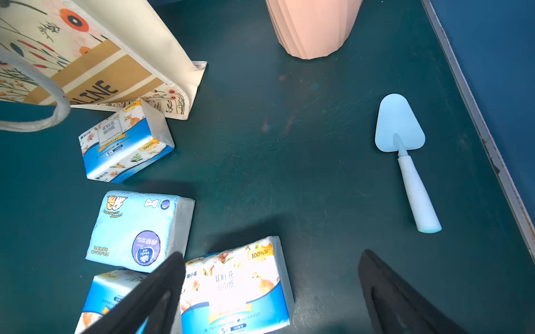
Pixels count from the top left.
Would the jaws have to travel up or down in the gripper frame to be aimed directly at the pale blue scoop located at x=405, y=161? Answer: down
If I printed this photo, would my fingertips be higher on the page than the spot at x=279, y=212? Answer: no
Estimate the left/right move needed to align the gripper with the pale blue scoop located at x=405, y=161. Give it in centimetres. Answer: 21.1 cm right
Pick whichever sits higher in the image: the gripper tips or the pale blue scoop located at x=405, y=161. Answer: the pale blue scoop located at x=405, y=161
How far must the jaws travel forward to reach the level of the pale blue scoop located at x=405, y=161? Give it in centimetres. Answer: ~19.6 cm
